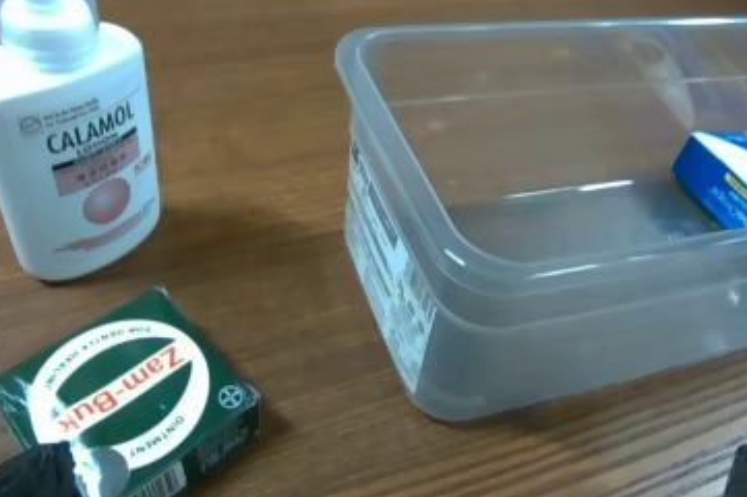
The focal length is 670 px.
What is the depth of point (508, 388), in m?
0.246
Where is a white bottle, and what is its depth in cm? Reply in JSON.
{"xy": [56, 102], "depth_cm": 21.7}
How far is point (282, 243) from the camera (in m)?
0.307
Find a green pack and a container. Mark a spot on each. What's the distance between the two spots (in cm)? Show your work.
Green pack: pixel (129, 392), depth ≈ 21.5 cm
Container: pixel (557, 278), depth ≈ 18.7 cm
Difference across the image ≈ 13.6 cm
Depth difference = 21.5 − 18.7 = 2.8 cm
Distance = √(difference across the image² + depth difference²) = √(13.6² + 2.8²) = 13.9 cm
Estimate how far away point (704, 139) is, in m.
0.356
